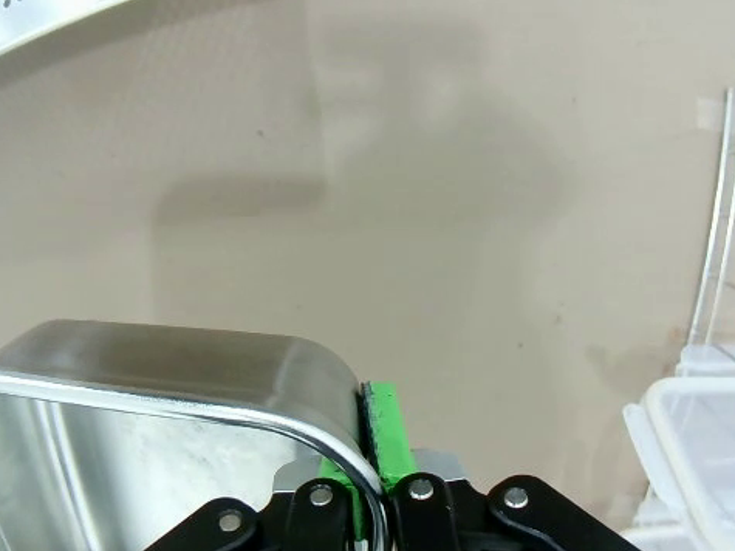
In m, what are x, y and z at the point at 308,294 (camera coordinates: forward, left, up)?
(0.305, 0.032, -0.010)

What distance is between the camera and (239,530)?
9.4 centimetres

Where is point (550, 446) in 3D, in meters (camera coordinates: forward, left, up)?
(0.318, -0.111, -0.103)

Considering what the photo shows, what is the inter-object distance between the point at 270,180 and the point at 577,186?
0.540ft

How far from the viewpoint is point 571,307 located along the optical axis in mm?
299

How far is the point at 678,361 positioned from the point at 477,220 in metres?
0.155

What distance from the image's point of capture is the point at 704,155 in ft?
0.909

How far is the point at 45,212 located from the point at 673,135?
14.59 inches

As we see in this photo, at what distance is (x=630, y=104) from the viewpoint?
0.274m

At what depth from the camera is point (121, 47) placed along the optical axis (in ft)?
0.923

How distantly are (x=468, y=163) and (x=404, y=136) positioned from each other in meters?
0.036

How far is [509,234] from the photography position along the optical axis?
292 millimetres

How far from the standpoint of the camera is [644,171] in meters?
0.281

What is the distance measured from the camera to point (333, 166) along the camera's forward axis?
290 millimetres

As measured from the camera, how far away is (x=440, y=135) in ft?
0.929

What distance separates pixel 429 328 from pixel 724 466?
9.27 inches

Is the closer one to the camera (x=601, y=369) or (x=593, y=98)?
(x=593, y=98)

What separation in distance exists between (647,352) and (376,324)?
162mm

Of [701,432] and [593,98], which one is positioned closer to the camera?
[593,98]

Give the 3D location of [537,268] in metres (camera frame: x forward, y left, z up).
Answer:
(0.296, -0.092, 0.004)

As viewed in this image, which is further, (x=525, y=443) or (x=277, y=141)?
(x=525, y=443)
